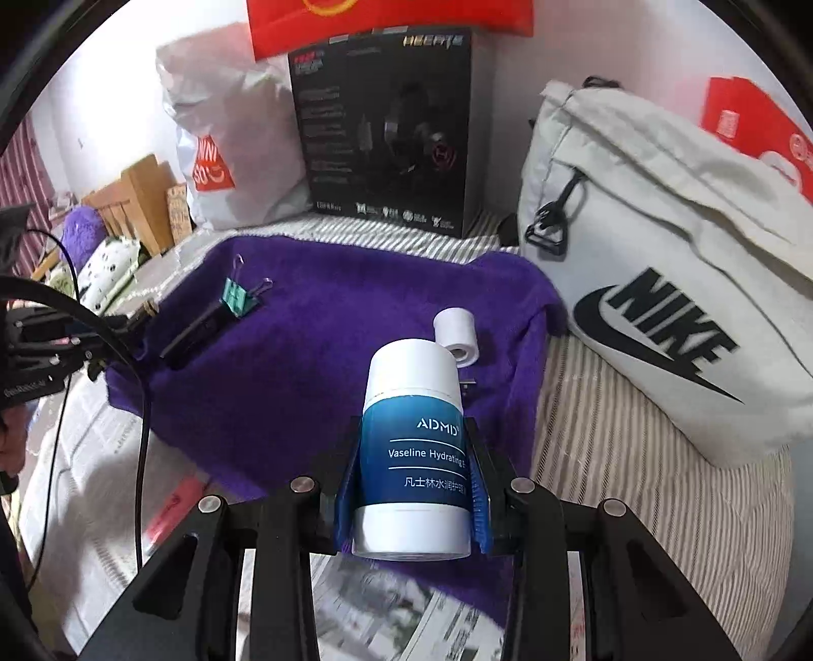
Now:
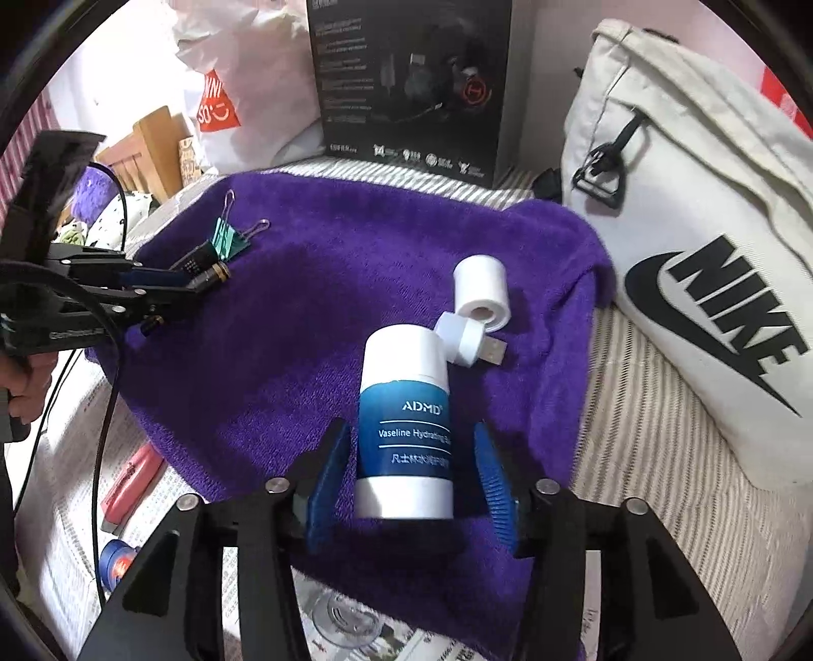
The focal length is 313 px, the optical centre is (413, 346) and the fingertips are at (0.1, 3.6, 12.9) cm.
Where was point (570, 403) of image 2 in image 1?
[526, 413]
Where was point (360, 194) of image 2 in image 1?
[352, 257]
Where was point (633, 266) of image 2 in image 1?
[579, 300]
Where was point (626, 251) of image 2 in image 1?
[572, 288]
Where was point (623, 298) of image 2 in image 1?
[574, 326]
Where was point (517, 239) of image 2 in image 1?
[483, 287]
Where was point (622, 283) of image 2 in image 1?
[571, 315]
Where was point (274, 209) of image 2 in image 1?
[278, 271]
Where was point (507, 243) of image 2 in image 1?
[476, 290]
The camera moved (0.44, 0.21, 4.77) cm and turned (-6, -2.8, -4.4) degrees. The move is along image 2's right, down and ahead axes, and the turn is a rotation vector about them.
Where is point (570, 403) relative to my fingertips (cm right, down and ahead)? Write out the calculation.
In image 1: (526, 413)
Lens distortion: too large to triangulate
Depth ≈ 11.2 cm
Right of the camera ≈ 6.3 cm
Down from the camera ≈ 2.3 cm
From the fingertips = (right, down, depth) - fingertips = (6.3, 2.3, 11.2) - (0.1, 3.6, 12.9) = (6.2, -1.3, -1.7) cm
Between the fingers? no
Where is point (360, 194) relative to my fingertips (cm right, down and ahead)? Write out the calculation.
In image 1: (352, 257)
Lens distortion: too large to triangulate
Depth ≈ 20.8 cm
Right of the camera ≈ -3.9 cm
Down from the camera ≈ -11.1 cm
From the fingertips = (right, down, depth) - fingertips = (-3.9, -11.1, 20.8) - (0.1, 3.6, 12.9) = (-4.0, -14.7, 7.9) cm
Between the fingers? no
